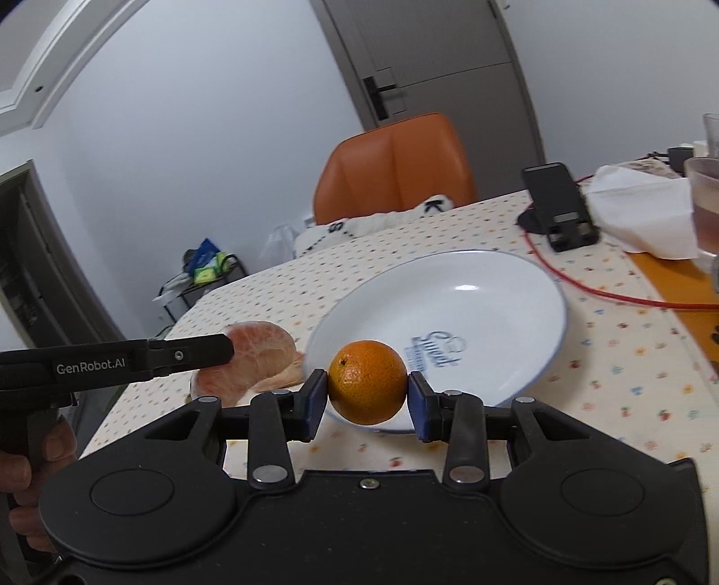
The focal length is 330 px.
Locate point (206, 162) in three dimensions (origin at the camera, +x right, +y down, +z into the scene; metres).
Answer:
(-0.951, -0.782, 1.675)

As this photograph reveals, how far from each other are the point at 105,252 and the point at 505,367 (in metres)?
2.872

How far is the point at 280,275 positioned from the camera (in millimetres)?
570

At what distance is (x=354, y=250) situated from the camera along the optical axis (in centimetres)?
54.1

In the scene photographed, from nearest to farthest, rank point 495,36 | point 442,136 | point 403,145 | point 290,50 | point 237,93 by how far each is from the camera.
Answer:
1. point 442,136
2. point 403,145
3. point 495,36
4. point 290,50
5. point 237,93

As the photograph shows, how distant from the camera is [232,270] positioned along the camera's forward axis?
1881 mm

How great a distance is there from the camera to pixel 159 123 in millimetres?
1538

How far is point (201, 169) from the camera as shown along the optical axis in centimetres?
169.8

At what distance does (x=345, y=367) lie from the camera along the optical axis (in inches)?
5.20

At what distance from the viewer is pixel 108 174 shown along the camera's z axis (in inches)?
66.98

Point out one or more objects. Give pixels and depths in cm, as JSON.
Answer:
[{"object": "orange", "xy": [367, 383], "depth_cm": 12.6}, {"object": "plate", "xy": [517, 288], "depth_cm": 25.9}]

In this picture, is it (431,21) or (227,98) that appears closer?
(431,21)

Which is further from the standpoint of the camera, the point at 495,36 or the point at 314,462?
the point at 495,36

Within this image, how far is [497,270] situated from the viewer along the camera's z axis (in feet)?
0.927

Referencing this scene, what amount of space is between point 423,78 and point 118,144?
6.395 feet

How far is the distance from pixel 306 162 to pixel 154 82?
1.148 m

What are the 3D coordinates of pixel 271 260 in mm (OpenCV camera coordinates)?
(-513, -193, 1694)

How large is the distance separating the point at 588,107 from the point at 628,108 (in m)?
0.260
